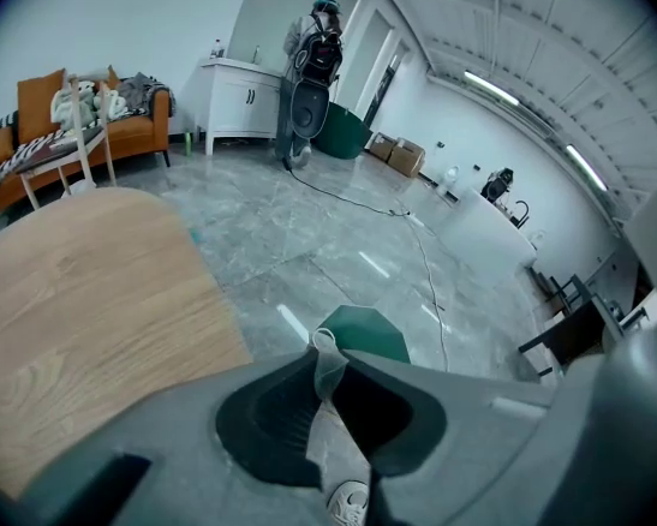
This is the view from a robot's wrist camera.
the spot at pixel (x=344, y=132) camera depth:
2089 millimeters
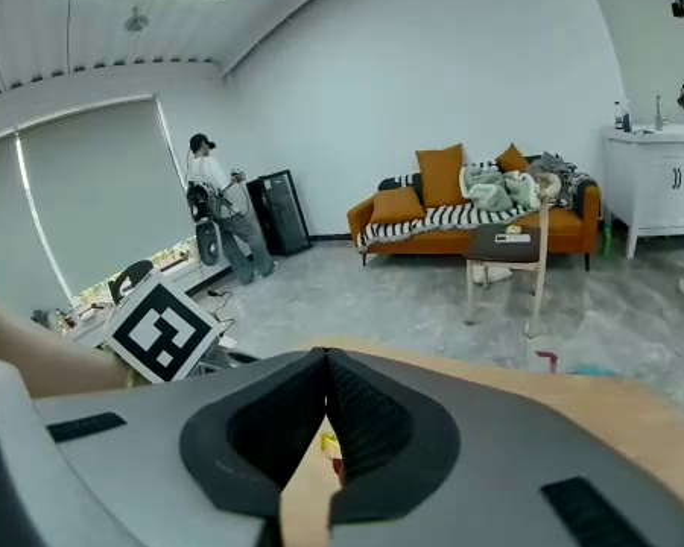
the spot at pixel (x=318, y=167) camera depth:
2403 millimeters
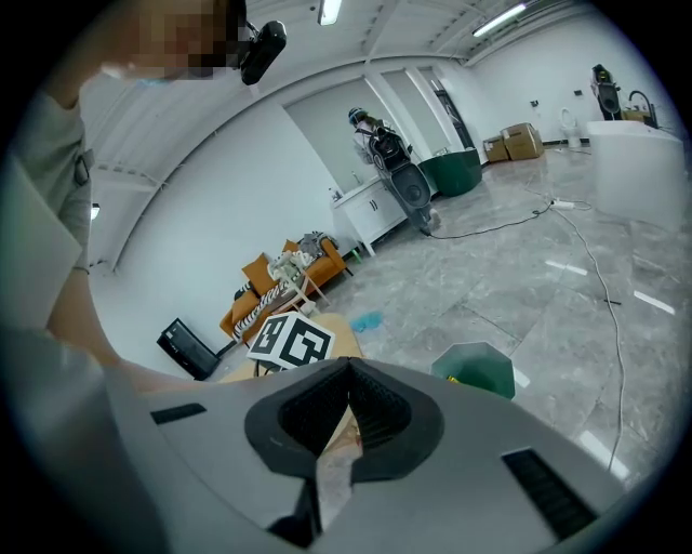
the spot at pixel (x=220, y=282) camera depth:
2057 millimeters
